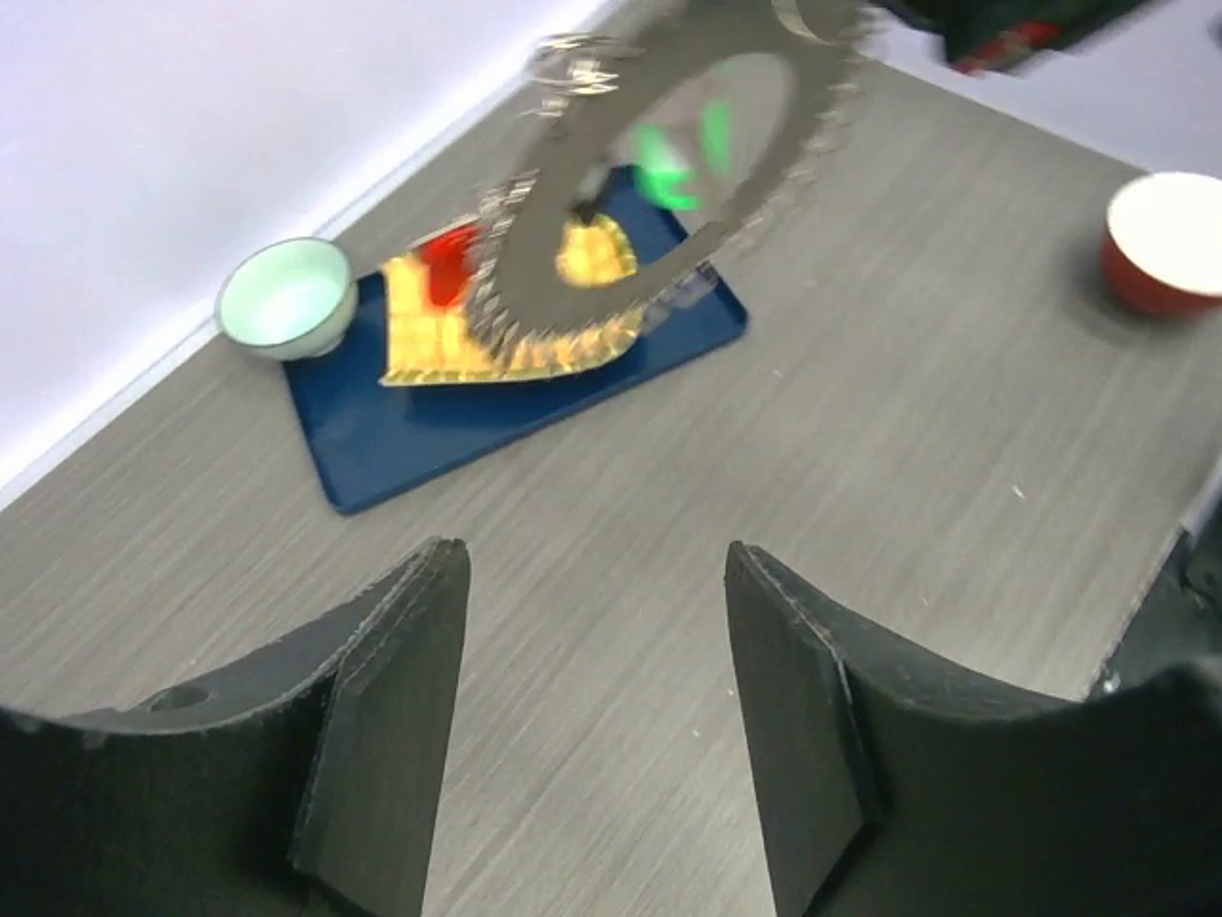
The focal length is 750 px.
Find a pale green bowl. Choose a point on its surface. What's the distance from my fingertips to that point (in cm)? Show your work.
Where the fingertips would meet: at (595, 554), depth ≈ 14.9 cm
Pale green bowl: at (287, 304), depth ≈ 62.3 cm
Forward = object depth - fingertip depth = 62.3 - 14.9 = 47.4 cm
Right of the fingertips ≈ -26.8 cm
Down from the fingertips ≈ -15.0 cm
Straight-line distance = sqrt(forward^2 + right^2 + down^2) = sqrt(47.4^2 + (-26.8)^2 + (-15.0)^2) = 56.5 cm
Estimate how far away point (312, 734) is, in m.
0.071
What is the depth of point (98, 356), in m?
0.618
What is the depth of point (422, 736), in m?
0.113
